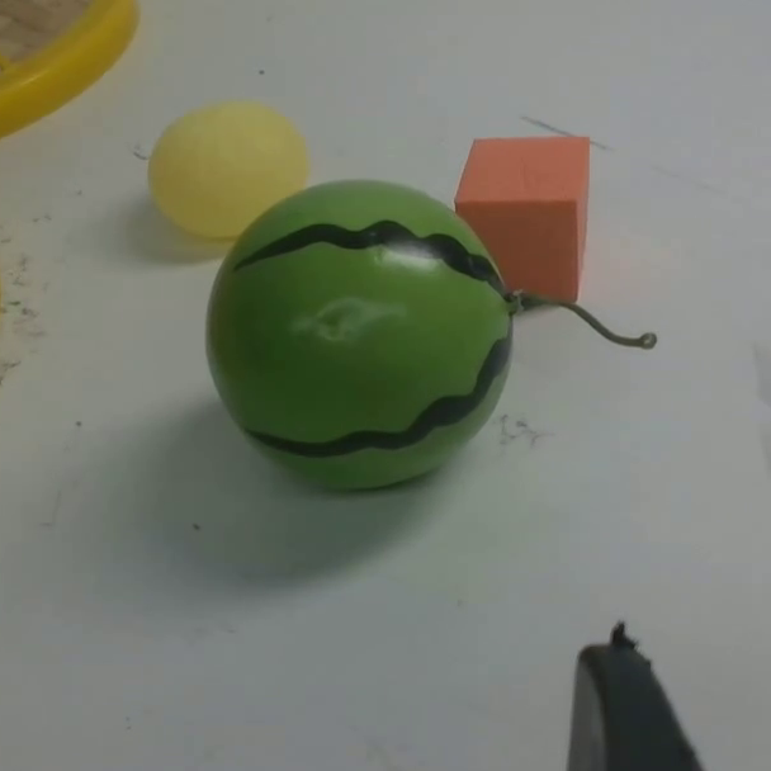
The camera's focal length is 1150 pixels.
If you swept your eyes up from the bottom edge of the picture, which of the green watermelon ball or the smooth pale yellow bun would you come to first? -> The green watermelon ball.
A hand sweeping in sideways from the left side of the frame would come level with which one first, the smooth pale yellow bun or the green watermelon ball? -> The smooth pale yellow bun.
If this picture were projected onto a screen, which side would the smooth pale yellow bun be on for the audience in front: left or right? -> Left.
